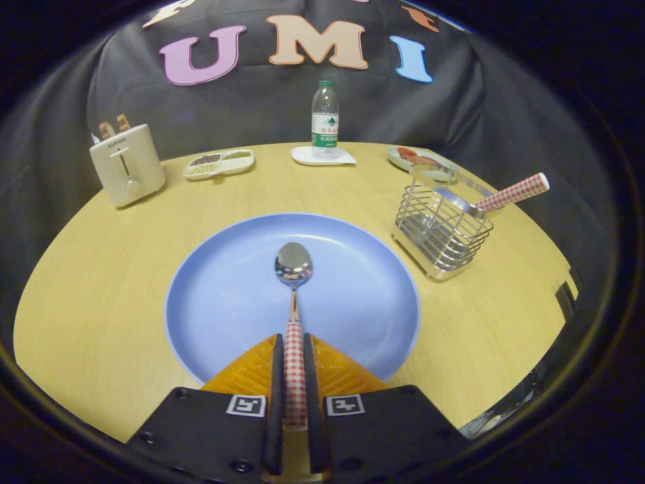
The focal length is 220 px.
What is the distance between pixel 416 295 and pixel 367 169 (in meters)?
0.39

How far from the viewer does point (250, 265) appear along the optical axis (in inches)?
8.40

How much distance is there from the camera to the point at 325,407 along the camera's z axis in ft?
0.19

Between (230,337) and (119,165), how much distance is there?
1.310 ft

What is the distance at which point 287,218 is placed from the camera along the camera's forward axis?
250mm

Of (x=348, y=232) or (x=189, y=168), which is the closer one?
(x=348, y=232)

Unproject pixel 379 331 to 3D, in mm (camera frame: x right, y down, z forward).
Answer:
(48, 82, 162)

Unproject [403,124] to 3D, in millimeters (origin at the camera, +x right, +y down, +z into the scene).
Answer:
(327, -518, 690)

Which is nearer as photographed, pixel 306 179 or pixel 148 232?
pixel 148 232

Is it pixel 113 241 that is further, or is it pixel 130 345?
pixel 113 241

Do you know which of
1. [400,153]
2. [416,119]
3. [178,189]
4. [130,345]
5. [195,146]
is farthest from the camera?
[416,119]

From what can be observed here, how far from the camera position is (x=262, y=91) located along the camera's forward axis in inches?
20.79

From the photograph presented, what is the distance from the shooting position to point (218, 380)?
0.248 feet

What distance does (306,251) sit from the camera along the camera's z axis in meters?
0.23

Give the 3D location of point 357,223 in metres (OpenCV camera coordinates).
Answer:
(0.048, -0.029, 0.299)

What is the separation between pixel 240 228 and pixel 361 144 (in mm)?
613

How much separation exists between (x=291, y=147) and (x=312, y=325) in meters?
0.59

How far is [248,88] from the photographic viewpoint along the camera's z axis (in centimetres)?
50.8

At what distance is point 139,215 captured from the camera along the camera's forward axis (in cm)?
29.2

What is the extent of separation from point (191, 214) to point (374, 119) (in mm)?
716

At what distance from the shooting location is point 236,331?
0.15 meters

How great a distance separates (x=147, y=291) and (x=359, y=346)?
0.724 ft

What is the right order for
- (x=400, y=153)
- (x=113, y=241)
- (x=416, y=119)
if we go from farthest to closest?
(x=416, y=119)
(x=400, y=153)
(x=113, y=241)
